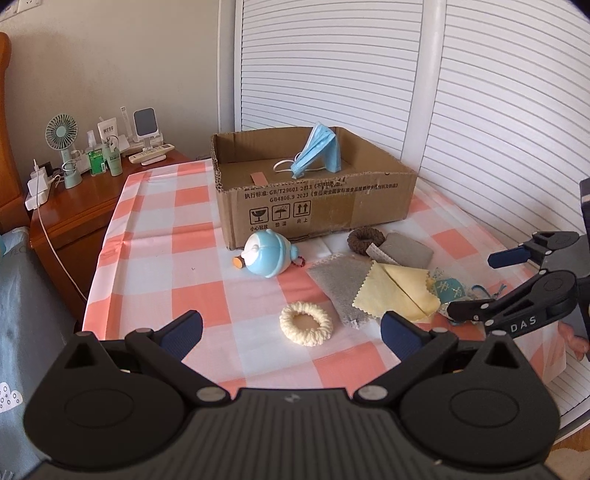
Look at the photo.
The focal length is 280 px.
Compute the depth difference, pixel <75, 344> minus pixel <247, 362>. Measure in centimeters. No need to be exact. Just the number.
-14
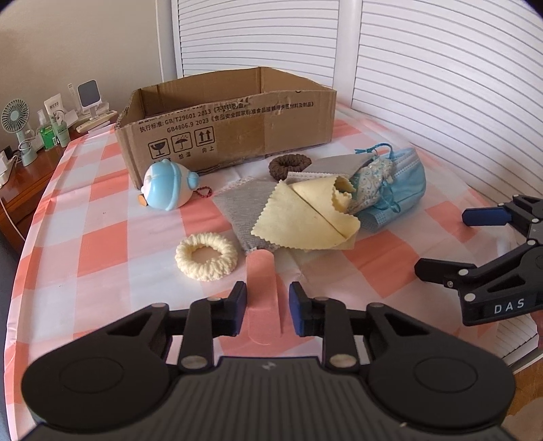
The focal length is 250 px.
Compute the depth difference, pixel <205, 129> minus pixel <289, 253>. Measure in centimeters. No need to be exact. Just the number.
5
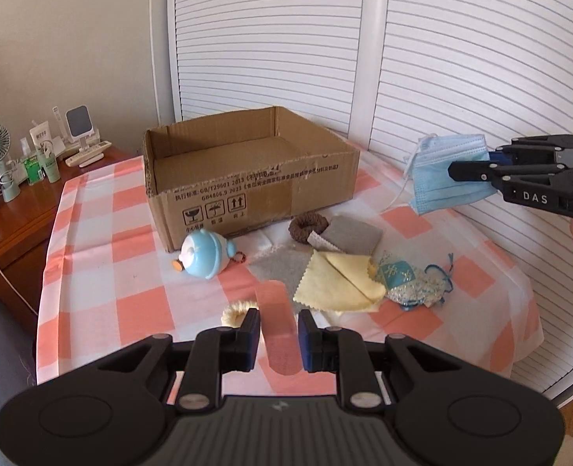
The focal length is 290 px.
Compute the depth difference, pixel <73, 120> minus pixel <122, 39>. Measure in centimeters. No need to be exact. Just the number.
-15
